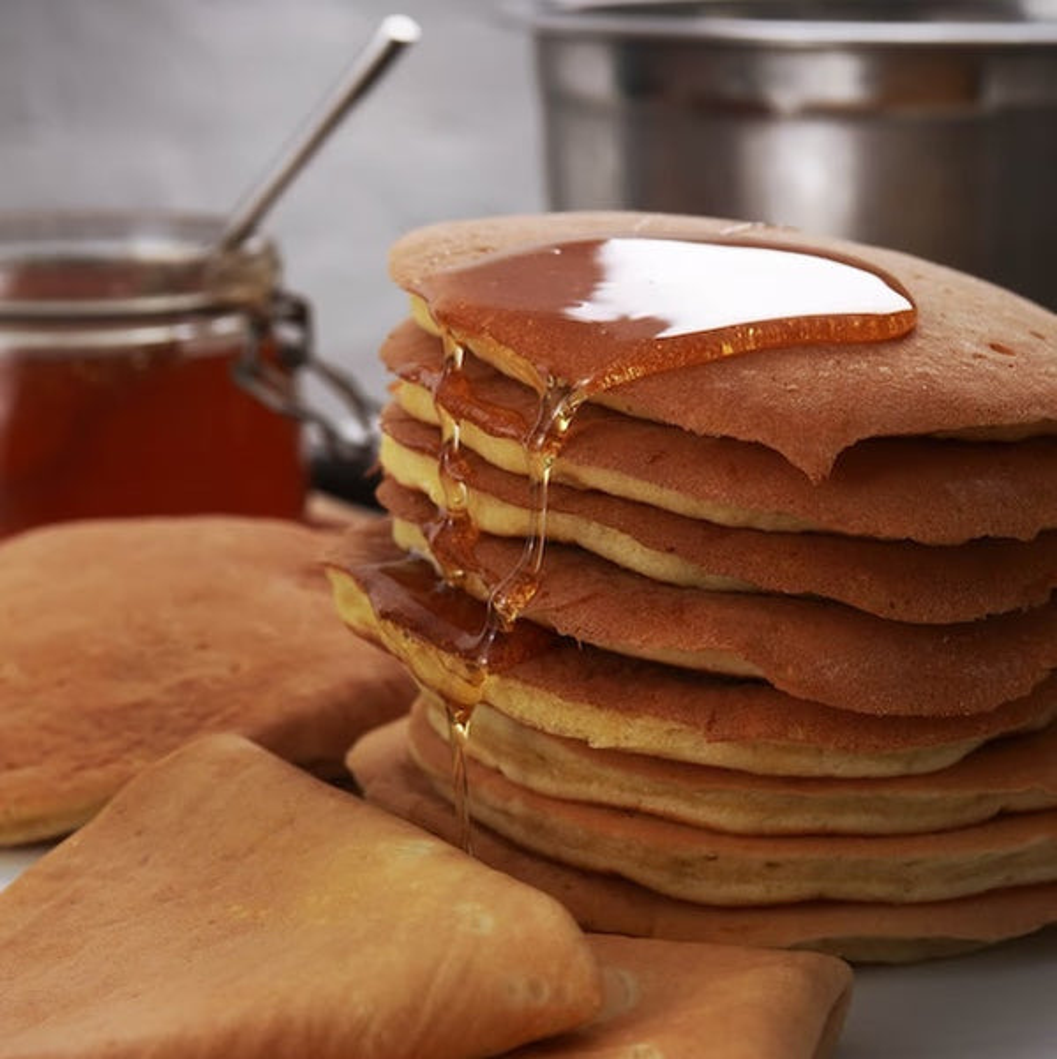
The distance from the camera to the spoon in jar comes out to 68.6 cm.
